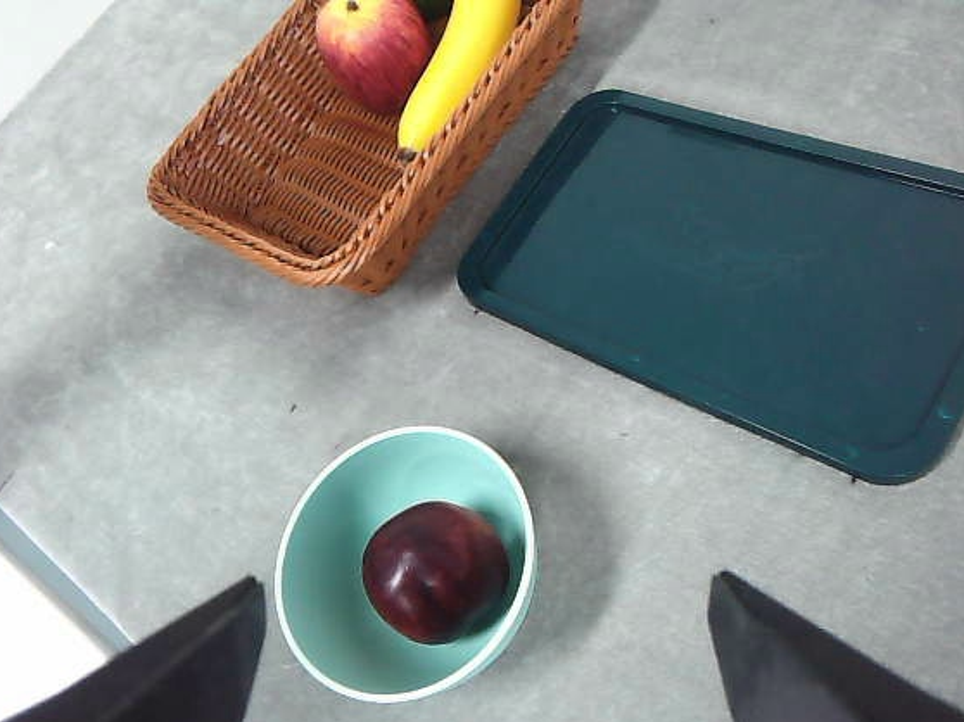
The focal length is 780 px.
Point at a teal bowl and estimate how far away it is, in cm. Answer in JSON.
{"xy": [322, 589], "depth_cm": 35.5}
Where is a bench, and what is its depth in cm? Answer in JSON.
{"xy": [130, 398], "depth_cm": 50.5}
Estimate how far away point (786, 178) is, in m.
0.41
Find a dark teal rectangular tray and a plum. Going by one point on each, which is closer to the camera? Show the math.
Dark teal rectangular tray: at (750, 278), depth ≈ 39.6 cm
Plum: at (434, 572), depth ≈ 31.5 cm
Comparison: 31.5 < 39.6
Answer: plum
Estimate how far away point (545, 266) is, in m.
0.44
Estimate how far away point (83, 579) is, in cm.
45.1
